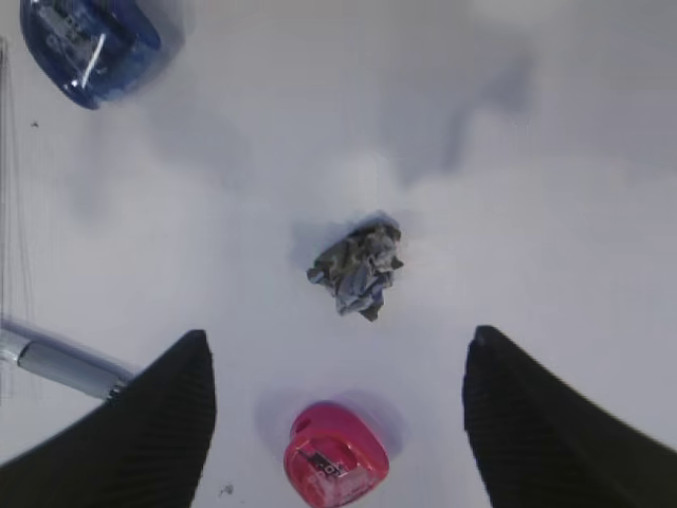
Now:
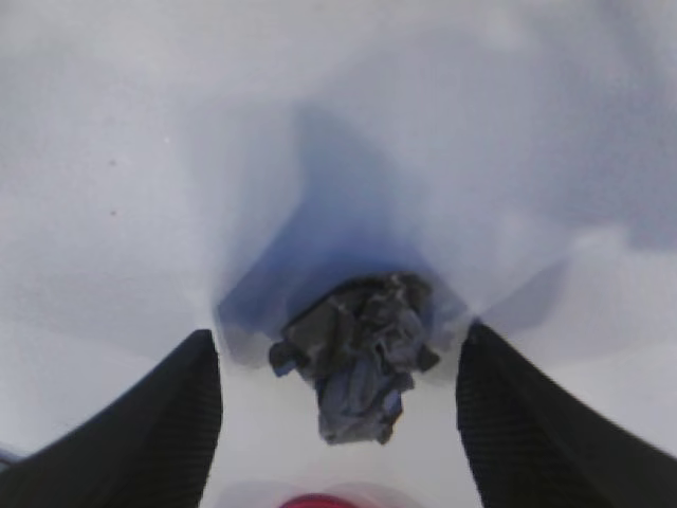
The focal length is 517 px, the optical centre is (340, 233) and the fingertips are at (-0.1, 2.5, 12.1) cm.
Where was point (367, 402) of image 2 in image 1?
[364, 290]
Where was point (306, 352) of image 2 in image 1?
[330, 261]
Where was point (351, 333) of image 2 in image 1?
[356, 252]
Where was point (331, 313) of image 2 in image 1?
[344, 244]
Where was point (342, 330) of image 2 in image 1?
[350, 250]
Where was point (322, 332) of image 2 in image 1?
[340, 249]
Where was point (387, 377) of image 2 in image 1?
[375, 277]
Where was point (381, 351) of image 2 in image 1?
[372, 262]
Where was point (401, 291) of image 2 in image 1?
[383, 229]
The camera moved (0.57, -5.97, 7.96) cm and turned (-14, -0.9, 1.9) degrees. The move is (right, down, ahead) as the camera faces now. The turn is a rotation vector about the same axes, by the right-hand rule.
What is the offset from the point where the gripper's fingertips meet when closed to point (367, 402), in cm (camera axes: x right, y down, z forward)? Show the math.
In image 1: (364, 290)
Lens distortion: small
With the camera's turn undone = (364, 290) rotated by (14, 0.9, -1.9) degrees = (372, 162)
Disparity in y = 162 − 402 = -240 px
Pixels from centre = 162 − 233 = -71 px
Depth = (focal length × move down − pixels from centre × move ahead) / disparity = (517 × (-5.97) − (-71) × 7.96) / (-240) = (-3086.49 − (-565.16)) / (-240) = -2521.33 / (-240) = 10.5 cm
Right of the camera = (x − centre x) × depth / focal length = (367 − 340) × 10.5 / 517 = 0.5 cm
Down from the camera = (y − centre y) × depth / focal length = (402 − 233) × 10.5 / 517 = 3.4 cm
Offset = (right, down, depth) − fingertips = (0.5, 3.4, 10.5) − (-0.1, 2.5, 12.1) = (0.6, 0.9, -1.6) cm
If I closed now, would that point be between the fingertips? yes
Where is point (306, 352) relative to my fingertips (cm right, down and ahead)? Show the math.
In image 1: (330, 261)
Lens distortion: small
With the camera's turn undone = (330, 261) rotated by (14, 0.9, -1.9) degrees = (337, 134)
Disparity in y = 134 − 352 = -218 px
Pixels from centre = 134 − 233 = -99 px
Depth = (focal length × move down − pixels from centre × move ahead) / disparity = (517 × (-5.97) − (-99) × 7.96) / (-218) = (-3086.49 − (-788.04)) / (-218) = -2298.45 / (-218) = 10.5 cm
Right of the camera = (x − centre x) × depth / focal length = (306 − 340) × 10.5 / 517 = -0.7 cm
Down from the camera = (y − centre y) × depth / focal length = (352 − 233) × 10.5 / 517 = 2.4 cm
Offset = (right, down, depth) − fingertips = (-0.7, 2.4, 10.5) − (-0.1, 2.5, 12.1) = (-0.6, -0.1, -1.6) cm
If I closed now, would that point be between the fingertips? yes
